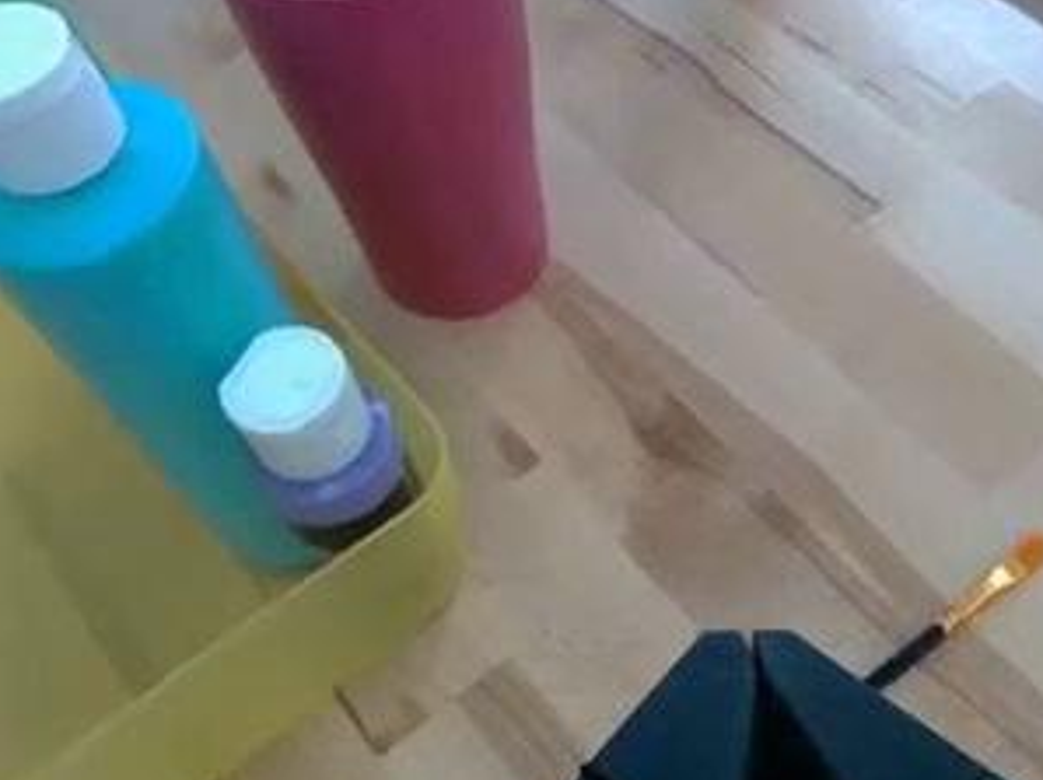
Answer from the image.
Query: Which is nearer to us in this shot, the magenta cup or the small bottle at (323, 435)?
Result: The small bottle, I think.
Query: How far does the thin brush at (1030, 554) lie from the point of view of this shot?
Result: Approximately 31.6 cm.
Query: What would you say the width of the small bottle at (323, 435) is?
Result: Maybe 2.9 cm.
